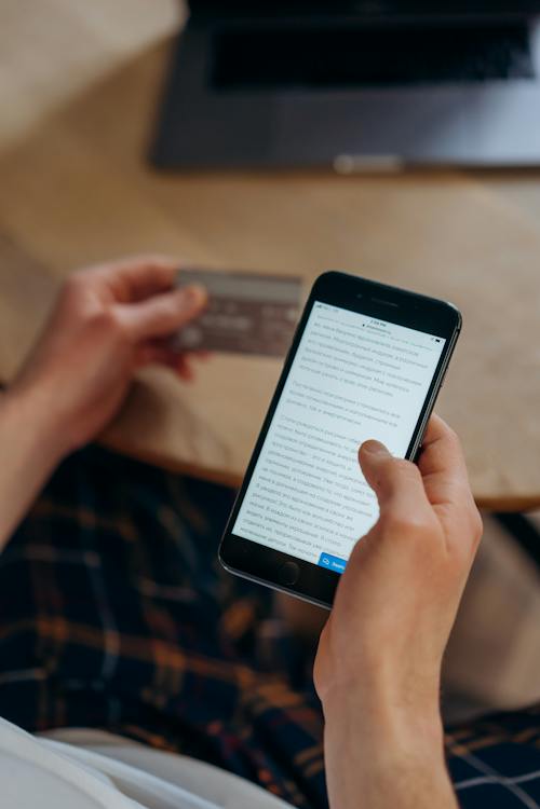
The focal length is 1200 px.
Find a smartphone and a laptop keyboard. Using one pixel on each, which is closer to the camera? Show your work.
Smartphone: at (326, 427), depth ~ 57.6 cm
Laptop keyboard: at (369, 55), depth ~ 85.6 cm
Depths: 57.6 < 85.6
Closer to the camera: smartphone
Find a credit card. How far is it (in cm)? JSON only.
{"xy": [242, 313], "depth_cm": 74.2}
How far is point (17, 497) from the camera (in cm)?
73.4
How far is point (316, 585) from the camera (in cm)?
57.6
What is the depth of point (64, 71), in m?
0.90
